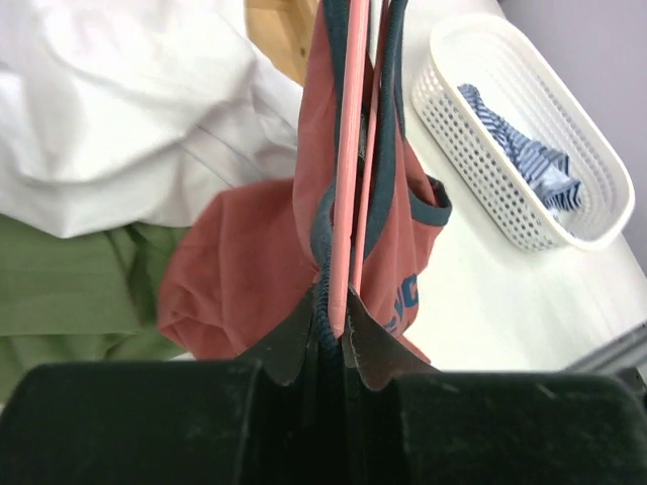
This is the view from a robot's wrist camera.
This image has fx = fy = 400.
Query: what depth is the spot at pixel (460, 169) at
Result: It's roughly 21.4 inches from the lens.
Query: Does the camera see the spot at pixel (187, 164) from a shorter distance than the spot at pixel (407, 73)? Yes or no?
Result: Yes
Query: Give me the difference in range between the spot at pixel (299, 53) and the spot at pixel (230, 456), the first being farther.
Result: Roughly 18.4 inches.
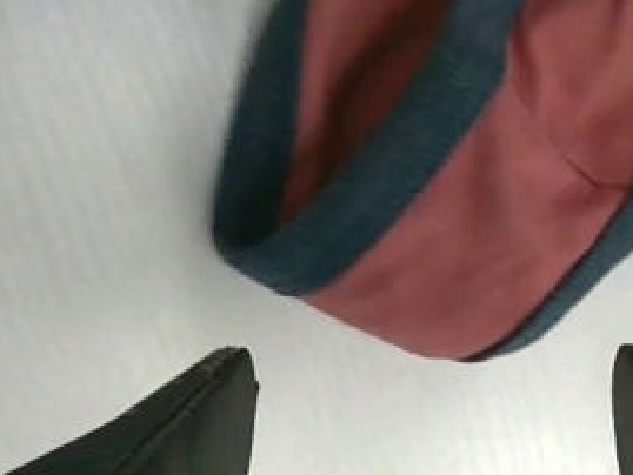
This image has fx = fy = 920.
Query: what depth is the spot at pixel (462, 125) at
Result: It's roughly 6.9 inches from the lens.
Query: Does the camera see the spot at pixel (210, 393) from a shorter distance than the spot at pixel (478, 99)? Yes or no?
Result: Yes
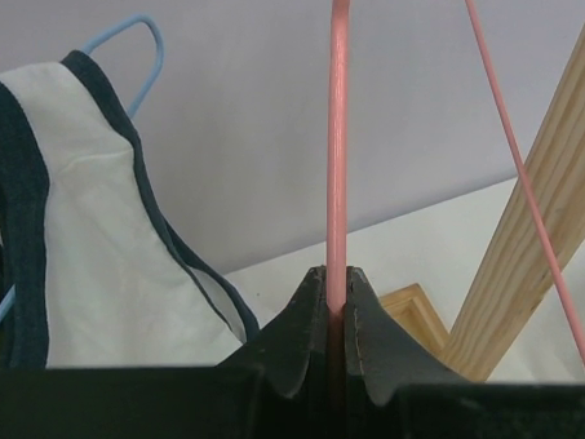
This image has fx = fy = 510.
Query: what depth is the spot at pixel (360, 239) at
Result: It's roughly 26.7 inches from the lens.
Query: Does the camera see the spot at pixel (159, 146) from a shorter distance than the spot at pixel (351, 187)? Yes or no?
Result: Yes
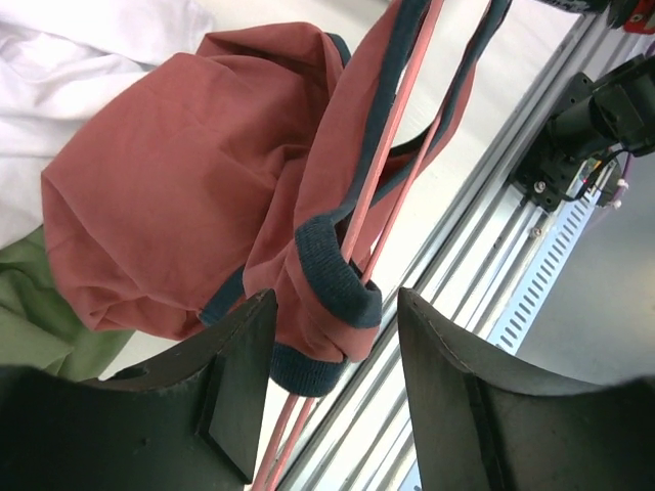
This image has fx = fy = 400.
Query: what depth is the spot at pixel (29, 146) at
Result: It's roughly 10.7 inches from the lens.
Query: Does the camera see the spot at pixel (356, 307) from a shorter distance than the spot at pixel (425, 248)? Yes or no?
Result: Yes
